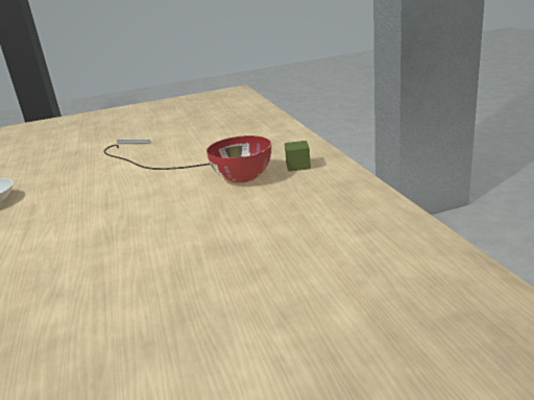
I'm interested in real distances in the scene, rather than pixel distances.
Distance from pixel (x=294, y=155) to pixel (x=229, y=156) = 5 inches
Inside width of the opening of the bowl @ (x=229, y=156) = 4 inches
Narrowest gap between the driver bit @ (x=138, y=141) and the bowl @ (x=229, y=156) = 10 inches
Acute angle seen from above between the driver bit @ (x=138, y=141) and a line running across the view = 16°
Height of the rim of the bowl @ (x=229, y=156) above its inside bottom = 2 inches
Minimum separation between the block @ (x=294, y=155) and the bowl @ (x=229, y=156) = 1 inch
